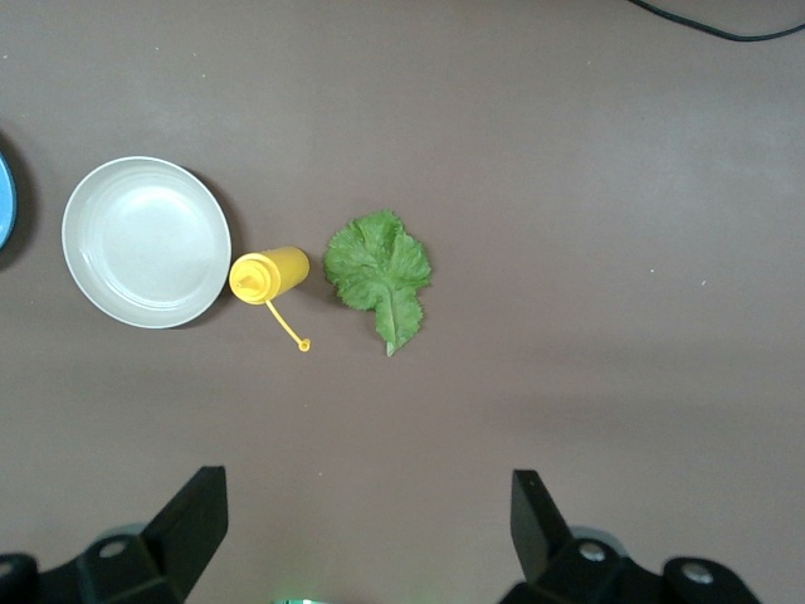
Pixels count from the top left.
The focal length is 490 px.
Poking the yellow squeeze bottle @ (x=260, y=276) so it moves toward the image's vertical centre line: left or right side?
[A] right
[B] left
B
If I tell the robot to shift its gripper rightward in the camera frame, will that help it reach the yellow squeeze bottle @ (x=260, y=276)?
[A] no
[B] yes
A
